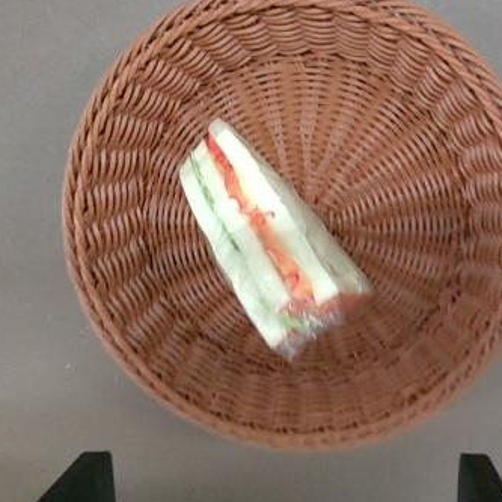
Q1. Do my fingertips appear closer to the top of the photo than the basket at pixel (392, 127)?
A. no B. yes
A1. A.

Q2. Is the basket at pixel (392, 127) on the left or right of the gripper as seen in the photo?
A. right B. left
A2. A.

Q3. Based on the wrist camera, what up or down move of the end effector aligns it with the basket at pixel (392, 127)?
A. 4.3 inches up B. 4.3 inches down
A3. A.

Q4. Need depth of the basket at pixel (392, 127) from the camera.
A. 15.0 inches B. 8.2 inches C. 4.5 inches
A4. A.

